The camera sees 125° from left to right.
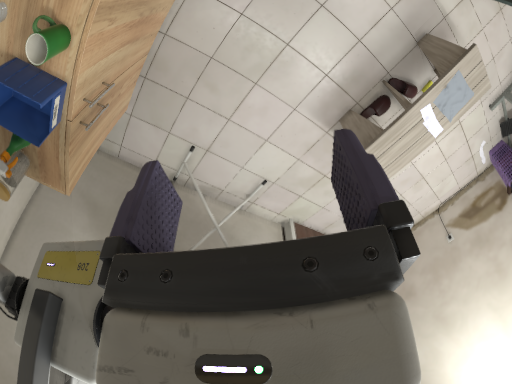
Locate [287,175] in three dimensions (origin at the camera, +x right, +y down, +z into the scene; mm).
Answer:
(248, -130, 1834)

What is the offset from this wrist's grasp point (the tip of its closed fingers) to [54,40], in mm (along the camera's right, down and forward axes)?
(-431, -315, 165)

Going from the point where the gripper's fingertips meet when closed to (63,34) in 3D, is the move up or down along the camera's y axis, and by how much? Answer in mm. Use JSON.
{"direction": "up", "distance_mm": 346}

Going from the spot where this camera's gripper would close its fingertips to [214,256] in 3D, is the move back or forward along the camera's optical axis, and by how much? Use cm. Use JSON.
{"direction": "back", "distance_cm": 6.3}

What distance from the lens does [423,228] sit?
7.842 feet

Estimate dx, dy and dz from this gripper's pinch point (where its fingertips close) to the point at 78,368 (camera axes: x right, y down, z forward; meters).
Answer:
(-0.268, 0.283, 0.081)

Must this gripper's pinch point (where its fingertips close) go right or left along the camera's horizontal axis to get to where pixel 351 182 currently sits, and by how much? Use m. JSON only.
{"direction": "right", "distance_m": 0.045}

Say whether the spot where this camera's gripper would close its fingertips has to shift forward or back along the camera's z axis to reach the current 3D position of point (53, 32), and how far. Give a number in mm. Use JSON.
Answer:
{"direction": "forward", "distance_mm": 157}

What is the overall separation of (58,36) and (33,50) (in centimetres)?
7.7

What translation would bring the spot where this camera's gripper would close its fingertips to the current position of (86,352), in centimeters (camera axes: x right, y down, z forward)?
(-25.5, 25.8, 10.1)

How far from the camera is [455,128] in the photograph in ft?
4.764

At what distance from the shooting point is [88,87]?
53.3 centimetres

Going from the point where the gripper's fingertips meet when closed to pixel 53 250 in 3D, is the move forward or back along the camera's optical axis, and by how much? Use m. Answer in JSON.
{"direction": "forward", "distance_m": 0.250}

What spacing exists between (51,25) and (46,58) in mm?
104

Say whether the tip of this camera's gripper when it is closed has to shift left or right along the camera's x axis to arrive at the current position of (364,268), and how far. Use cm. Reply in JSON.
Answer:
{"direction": "right", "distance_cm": 3.4}

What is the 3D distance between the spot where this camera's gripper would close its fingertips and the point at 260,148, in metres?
1.529

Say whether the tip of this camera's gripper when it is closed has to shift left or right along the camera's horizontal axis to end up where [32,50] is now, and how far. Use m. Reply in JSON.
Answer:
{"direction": "left", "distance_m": 0.506}

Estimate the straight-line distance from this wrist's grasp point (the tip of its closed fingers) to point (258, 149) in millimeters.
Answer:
1535

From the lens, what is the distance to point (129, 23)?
0.544 metres

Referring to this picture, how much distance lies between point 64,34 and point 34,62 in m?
0.094
